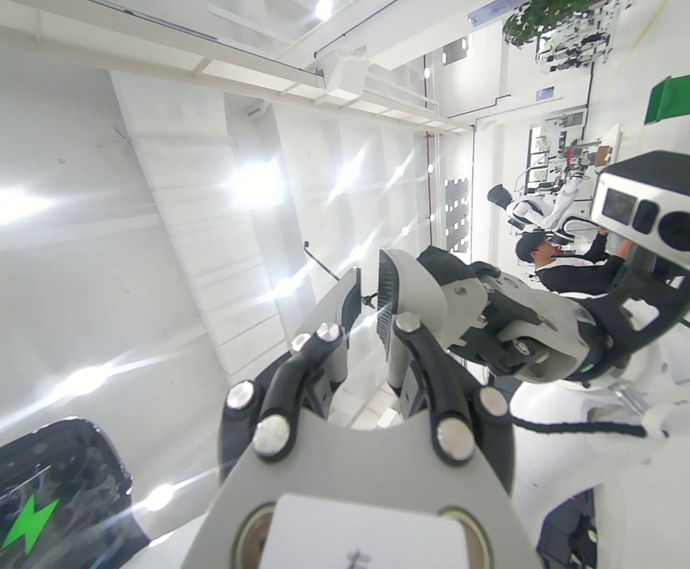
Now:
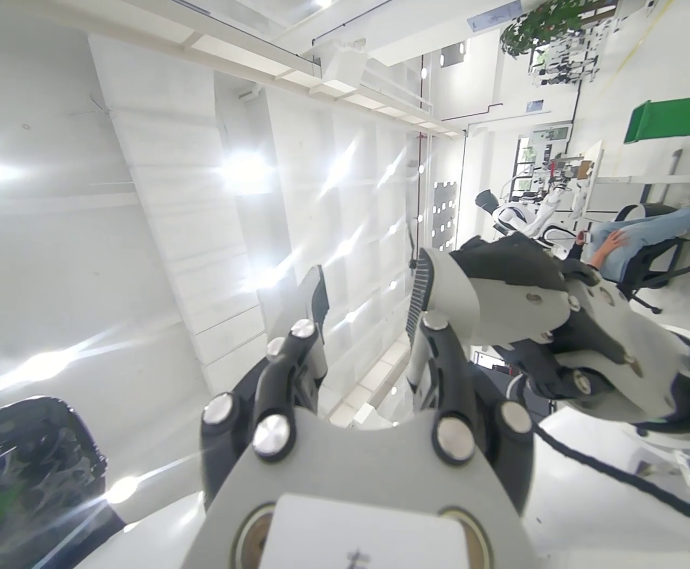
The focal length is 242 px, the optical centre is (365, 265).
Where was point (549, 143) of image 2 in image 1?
[563, 130]
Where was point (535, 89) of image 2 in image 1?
[543, 76]
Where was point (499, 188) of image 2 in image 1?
[513, 181]
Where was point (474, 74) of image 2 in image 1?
[478, 68]
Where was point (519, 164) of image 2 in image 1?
[533, 154]
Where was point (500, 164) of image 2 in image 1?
[512, 156]
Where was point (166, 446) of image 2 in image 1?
[197, 455]
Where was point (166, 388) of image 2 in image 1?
[195, 398]
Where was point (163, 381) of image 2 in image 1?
[192, 391]
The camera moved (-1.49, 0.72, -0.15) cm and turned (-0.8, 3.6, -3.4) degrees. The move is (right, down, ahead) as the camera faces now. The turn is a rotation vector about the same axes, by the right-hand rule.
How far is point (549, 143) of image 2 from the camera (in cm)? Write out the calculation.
Same point in image 1: (563, 130)
Lens distortion: small
With the camera's turn undone = (563, 130) rotated by (0.8, -3.6, 3.4) degrees = (547, 143)
Disparity in x = 547 − 549 = -2 px, too small to triangulate
Estimated depth ≈ 530.4 cm
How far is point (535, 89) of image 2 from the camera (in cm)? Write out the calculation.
Same point in image 1: (543, 76)
Lens distortion: small
With the camera's turn undone = (543, 76) rotated by (0.8, -3.6, 3.4) degrees = (533, 89)
Disparity in x = 533 − 535 = -2 px, too small to triangulate
Estimated depth ≈ 526.5 cm
